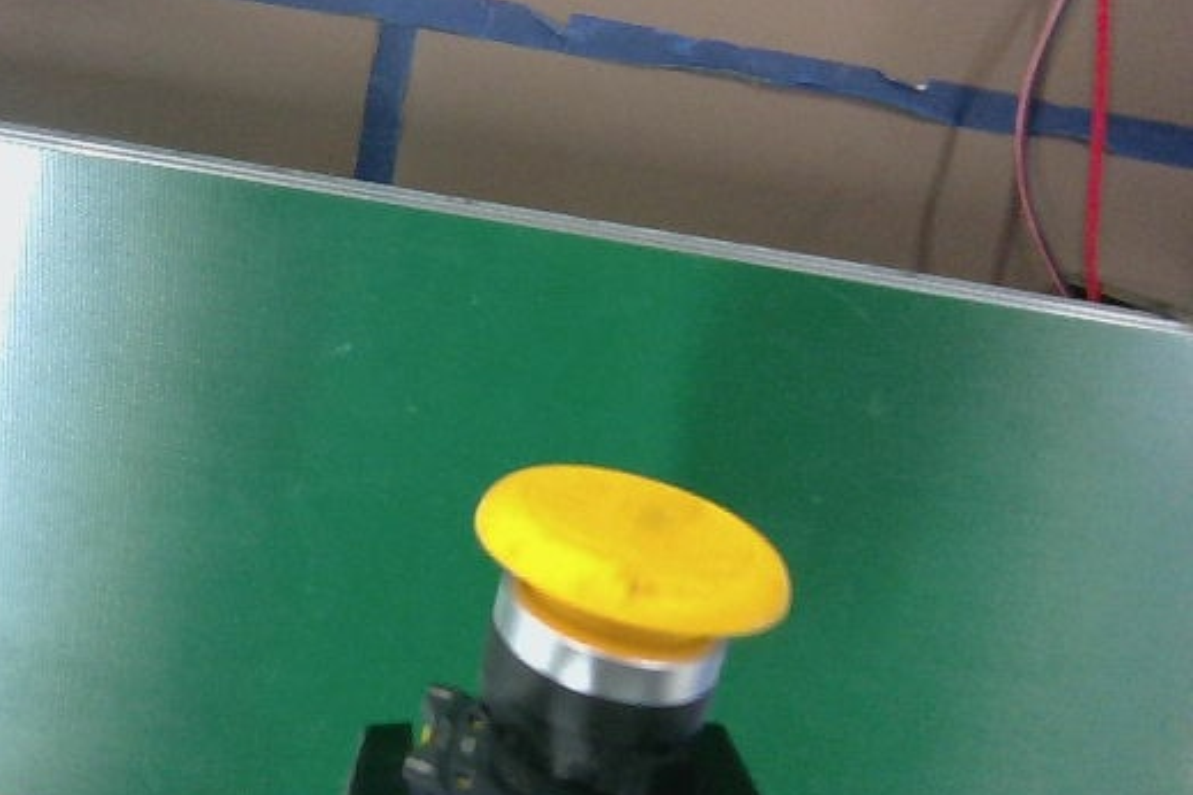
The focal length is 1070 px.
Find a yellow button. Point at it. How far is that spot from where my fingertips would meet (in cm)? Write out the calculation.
Where the fingertips would meet: pixel (540, 787), depth ≈ 16.0 cm
Yellow button: pixel (637, 568), depth ≈ 14.7 cm
Ahead = object depth - fingertip depth = 14.7 - 16.0 = -1.3 cm
Right of the fingertips ≈ 1.2 cm
Down from the fingertips ≈ -3.5 cm
Total distance = sqrt(ahead^2 + right^2 + down^2) = sqrt((-1.3)^2 + 1.2^2 + (-3.5)^2) = 3.9 cm
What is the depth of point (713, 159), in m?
0.272
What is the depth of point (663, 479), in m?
0.223
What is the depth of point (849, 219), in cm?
27.5
